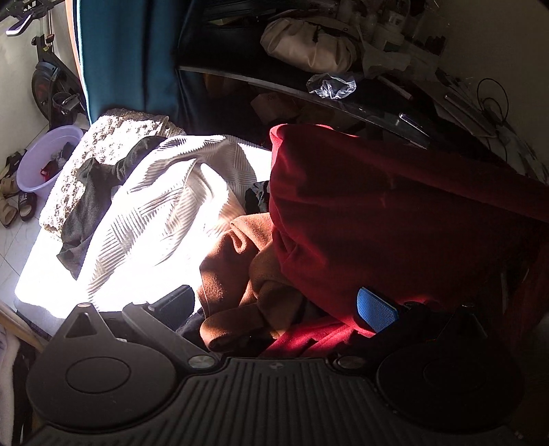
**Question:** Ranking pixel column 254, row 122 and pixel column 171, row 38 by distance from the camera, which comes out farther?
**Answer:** pixel column 254, row 122

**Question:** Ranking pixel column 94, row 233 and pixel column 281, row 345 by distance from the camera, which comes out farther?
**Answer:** pixel column 94, row 233

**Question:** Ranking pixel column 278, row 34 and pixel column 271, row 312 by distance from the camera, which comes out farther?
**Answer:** pixel column 278, row 34

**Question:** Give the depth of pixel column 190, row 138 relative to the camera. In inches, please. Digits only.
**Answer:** 20

